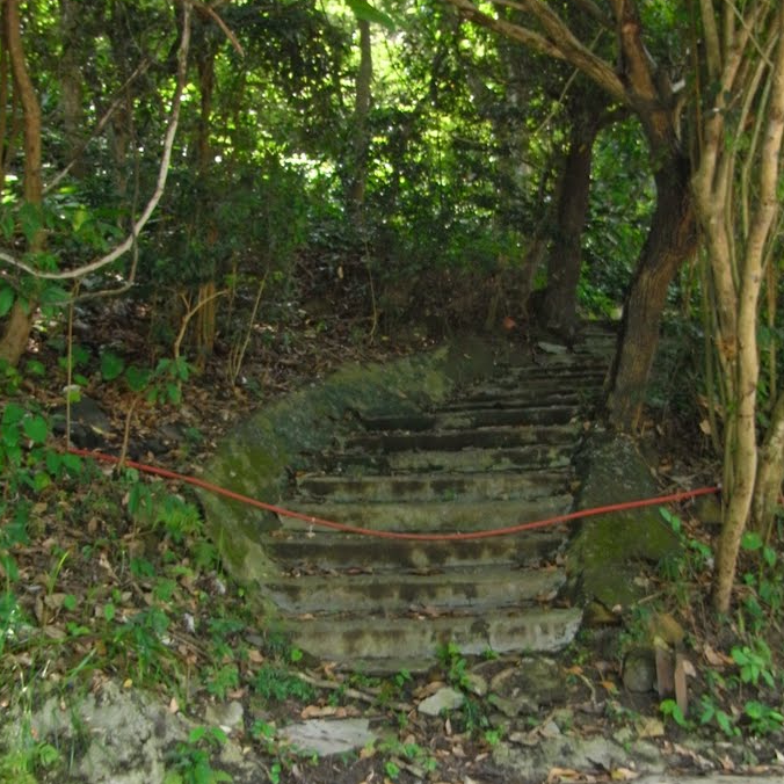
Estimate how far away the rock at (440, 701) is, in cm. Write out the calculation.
Endpoints: (418, 711), (463, 693)
Actual size ≈ 23.5 cm
Apparent size = √((463 - 418)² + (711 - 693)²) = 48 px
Focal length ≈ 1040 px
Depth = focal length · actual size / apparent size = 1040 · 23.5 / 48 = 509.2 cm
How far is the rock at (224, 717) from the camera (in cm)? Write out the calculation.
Endpoints: (204, 717), (243, 717)
Actual size ≈ 18.0 cm
Apparent size = 243 - 204 = 39 px
Depth = focal length · actual size / apparent size = 1040 · 18.0 / 39 = 480.0 cm
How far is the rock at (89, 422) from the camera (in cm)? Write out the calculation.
Endpoints: (86, 395), (87, 447)
Actual size ≈ 31.4 cm
Apparent size = √((87 - 86)² + (447 - 395)²) = 52 px
Depth = focal length · actual size / apparent size = 1040 · 31.4 / 52 = 628.0 cm
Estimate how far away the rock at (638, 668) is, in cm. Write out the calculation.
Endpoints: (638, 648), (638, 695)
Actual size ≈ 23.4 cm
Apparent size = 695 - 648 = 47 px
Depth = focal length · actual size / apparent size = 1040 · 23.4 / 47 = 517.8 cm
